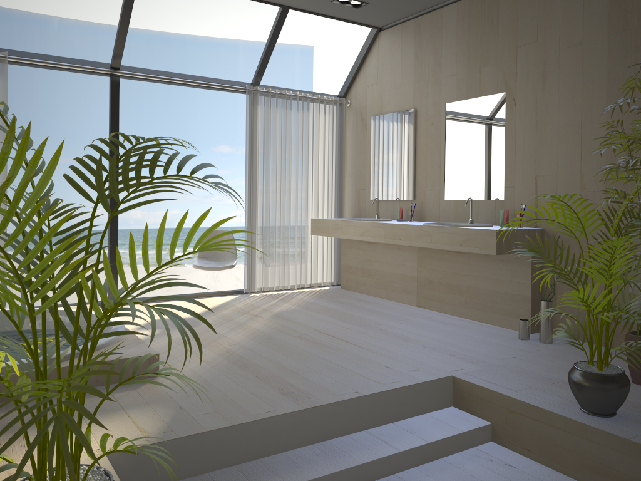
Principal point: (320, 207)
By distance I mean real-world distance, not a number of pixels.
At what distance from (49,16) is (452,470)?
1483 cm

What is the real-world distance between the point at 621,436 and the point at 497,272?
6.81 feet

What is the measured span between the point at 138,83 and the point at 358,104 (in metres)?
10.6

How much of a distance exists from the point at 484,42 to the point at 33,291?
4.14m

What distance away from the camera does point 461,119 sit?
4.82 m

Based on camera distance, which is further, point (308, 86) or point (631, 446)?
point (308, 86)

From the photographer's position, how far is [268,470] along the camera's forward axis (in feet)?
7.61

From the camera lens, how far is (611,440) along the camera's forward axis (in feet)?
7.62

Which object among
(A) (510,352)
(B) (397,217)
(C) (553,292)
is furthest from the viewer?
(B) (397,217)

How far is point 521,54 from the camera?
169 inches

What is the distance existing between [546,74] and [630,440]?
8.90 ft

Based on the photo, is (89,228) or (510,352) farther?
(510,352)

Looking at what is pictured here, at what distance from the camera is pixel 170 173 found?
15260mm

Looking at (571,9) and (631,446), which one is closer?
(631,446)

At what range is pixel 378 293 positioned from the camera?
554 centimetres

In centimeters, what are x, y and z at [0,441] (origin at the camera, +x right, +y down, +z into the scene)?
(-125, 92, 217)

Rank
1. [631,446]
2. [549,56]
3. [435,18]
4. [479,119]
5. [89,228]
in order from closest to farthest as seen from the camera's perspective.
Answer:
[89,228] < [631,446] < [549,56] < [479,119] < [435,18]

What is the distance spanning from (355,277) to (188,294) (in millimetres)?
1724

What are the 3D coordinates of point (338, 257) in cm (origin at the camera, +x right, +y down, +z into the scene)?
(21, 55, 617)

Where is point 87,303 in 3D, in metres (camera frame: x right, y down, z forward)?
(-2.04, 0.84, 4.85)

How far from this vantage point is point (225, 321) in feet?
14.3

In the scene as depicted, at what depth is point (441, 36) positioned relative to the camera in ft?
16.4

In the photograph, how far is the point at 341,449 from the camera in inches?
99.3
